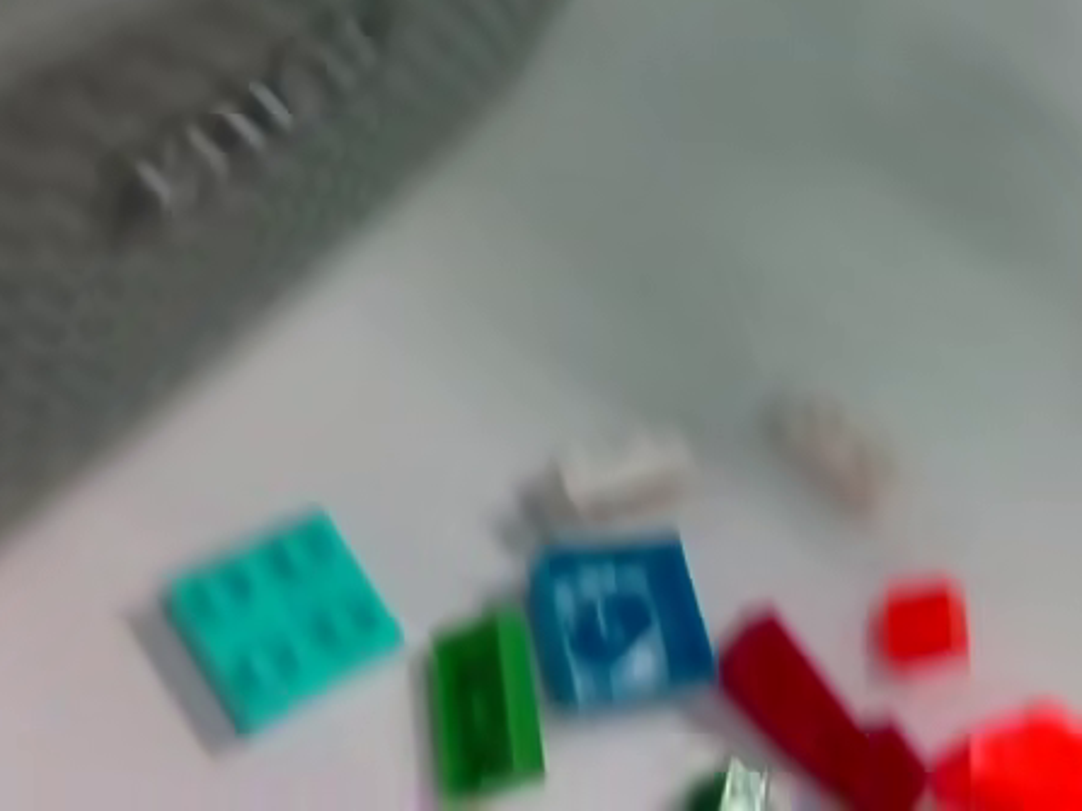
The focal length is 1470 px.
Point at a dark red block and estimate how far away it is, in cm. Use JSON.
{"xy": [770, 679], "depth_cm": 30.0}
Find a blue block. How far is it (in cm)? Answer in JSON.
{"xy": [281, 616], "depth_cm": 26.6}
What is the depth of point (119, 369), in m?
0.239
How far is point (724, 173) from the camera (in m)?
0.396
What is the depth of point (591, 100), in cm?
39.1
